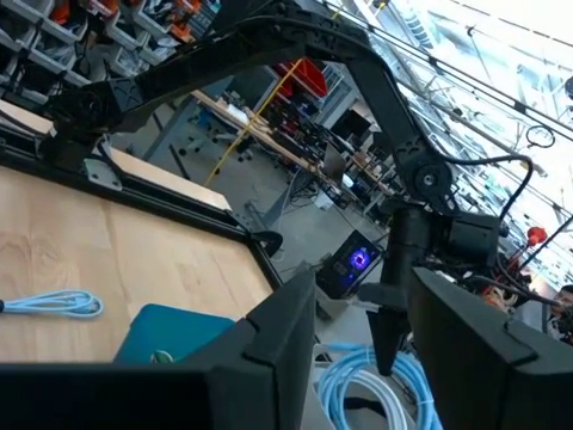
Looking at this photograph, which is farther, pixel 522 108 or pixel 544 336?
pixel 522 108

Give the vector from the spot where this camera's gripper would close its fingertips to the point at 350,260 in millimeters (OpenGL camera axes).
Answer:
(446, -315, -2660)

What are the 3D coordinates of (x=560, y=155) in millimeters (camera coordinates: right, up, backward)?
(2854, 617, -3736)

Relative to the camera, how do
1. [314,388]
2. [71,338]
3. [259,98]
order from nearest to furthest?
1. [71,338]
2. [314,388]
3. [259,98]

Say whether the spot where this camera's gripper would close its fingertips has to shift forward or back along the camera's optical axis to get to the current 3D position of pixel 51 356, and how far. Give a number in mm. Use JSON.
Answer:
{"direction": "forward", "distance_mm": 247}

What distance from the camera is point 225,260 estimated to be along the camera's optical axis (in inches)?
27.47

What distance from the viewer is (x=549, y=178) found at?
3818mm

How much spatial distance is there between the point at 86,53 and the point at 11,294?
189.4cm

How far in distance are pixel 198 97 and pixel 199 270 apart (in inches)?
70.02

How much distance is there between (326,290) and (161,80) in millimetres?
2483

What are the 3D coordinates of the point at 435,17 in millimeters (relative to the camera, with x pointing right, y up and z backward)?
(1869, 2487, -4668)

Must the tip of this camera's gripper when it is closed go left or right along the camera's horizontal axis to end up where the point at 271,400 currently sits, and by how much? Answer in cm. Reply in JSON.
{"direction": "left", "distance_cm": 2.3}

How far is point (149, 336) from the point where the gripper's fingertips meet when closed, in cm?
34.8

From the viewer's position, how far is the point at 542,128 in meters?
3.840

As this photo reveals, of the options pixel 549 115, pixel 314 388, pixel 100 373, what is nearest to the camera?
pixel 100 373

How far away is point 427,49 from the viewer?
188.04 inches

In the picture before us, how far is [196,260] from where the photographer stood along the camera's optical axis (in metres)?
0.636

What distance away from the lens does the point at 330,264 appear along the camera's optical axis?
2.833 meters

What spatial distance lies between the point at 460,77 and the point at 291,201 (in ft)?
9.475

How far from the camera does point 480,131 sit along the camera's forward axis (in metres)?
4.457

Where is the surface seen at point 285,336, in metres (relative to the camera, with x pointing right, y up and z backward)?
(0.000, -0.021, -0.066)

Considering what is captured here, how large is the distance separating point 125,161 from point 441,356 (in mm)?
751

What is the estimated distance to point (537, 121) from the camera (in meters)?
3.862

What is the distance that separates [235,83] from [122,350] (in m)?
2.475

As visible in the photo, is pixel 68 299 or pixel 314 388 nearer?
pixel 68 299

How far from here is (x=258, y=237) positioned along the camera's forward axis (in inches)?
32.13

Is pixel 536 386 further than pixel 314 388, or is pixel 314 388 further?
pixel 314 388
